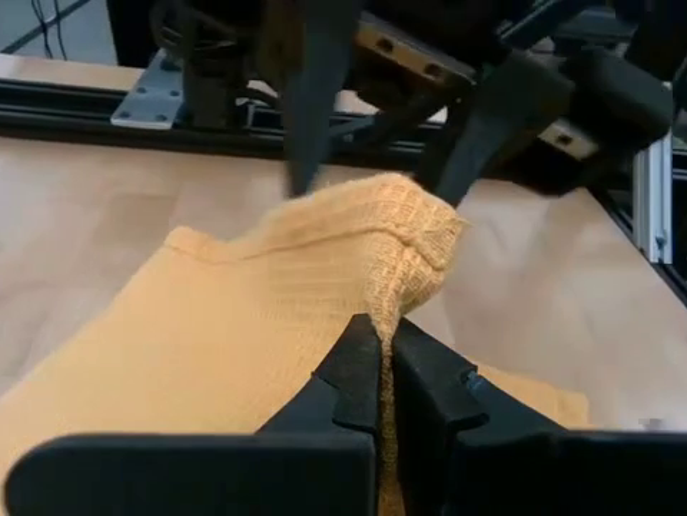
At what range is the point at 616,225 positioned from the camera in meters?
0.414

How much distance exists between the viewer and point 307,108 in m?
0.139

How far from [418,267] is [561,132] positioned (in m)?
0.110

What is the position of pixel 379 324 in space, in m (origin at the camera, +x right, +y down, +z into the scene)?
(0.008, 0.014, 0.099)

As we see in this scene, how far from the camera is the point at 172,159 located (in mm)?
388

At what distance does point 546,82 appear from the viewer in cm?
15.6

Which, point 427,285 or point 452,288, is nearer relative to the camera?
point 427,285

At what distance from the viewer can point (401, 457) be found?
86 mm

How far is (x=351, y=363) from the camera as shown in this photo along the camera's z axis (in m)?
0.079

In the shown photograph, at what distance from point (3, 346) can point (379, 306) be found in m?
0.228

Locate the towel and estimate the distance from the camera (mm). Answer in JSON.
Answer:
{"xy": [405, 280], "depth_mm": 110}

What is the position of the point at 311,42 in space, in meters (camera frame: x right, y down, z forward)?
(-0.010, -0.066, 0.143)

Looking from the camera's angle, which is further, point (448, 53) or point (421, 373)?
point (448, 53)

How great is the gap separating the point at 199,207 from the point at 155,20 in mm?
150

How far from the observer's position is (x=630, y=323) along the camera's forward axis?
31.8cm

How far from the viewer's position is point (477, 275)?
33.3 centimetres

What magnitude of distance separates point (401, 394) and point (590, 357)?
0.253 metres

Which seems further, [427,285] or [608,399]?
[608,399]
